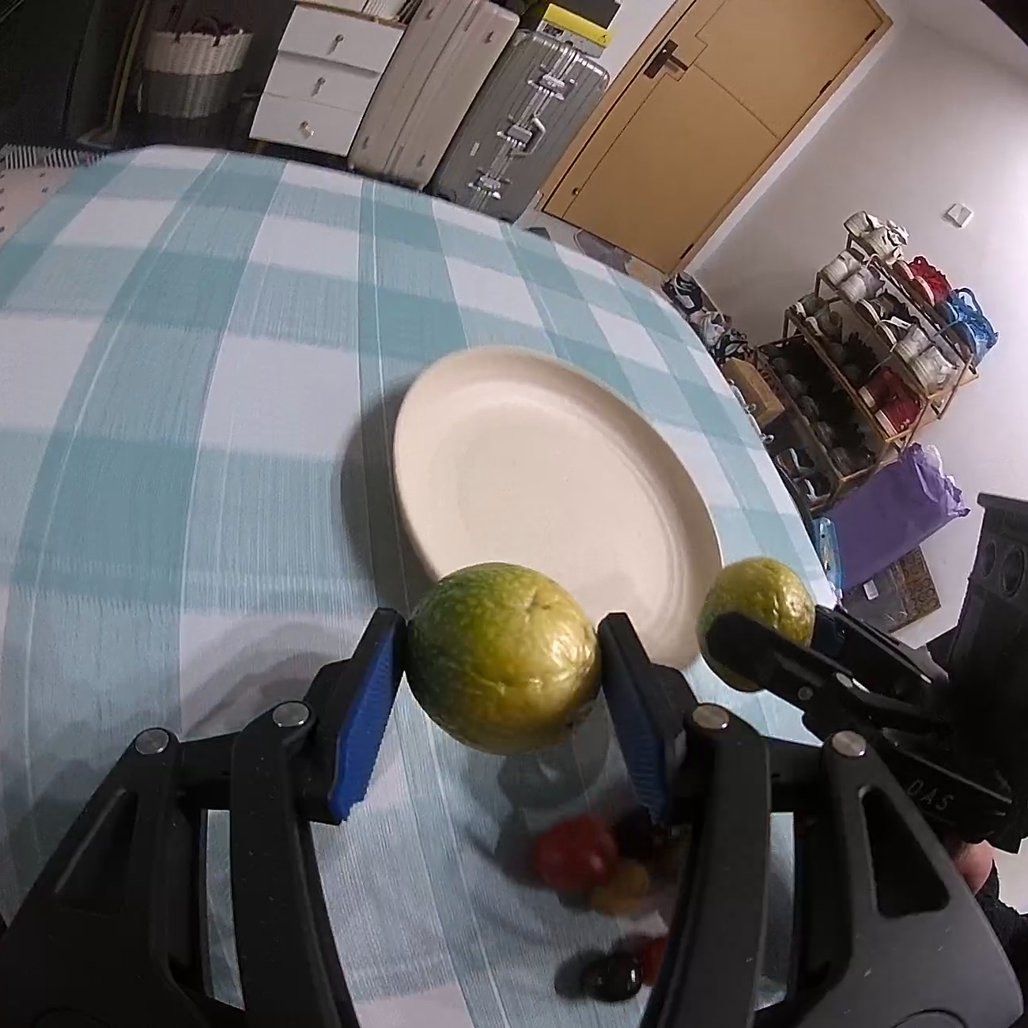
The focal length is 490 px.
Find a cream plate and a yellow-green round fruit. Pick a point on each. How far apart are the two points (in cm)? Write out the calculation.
Cream plate: pixel (520, 462), depth ≈ 25.9 cm
Yellow-green round fruit: pixel (503, 669), depth ≈ 9.9 cm
Difference in the image plane ≈ 5.5 cm
Depth difference = 25.9 - 9.9 = 16.0 cm
Straight-line distance = √(difference in the image plane² + depth difference²) = √(5.5² + 16.0²) = 16.9 cm
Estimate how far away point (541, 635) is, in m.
0.10
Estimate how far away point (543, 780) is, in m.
0.17
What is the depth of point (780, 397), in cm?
156.5
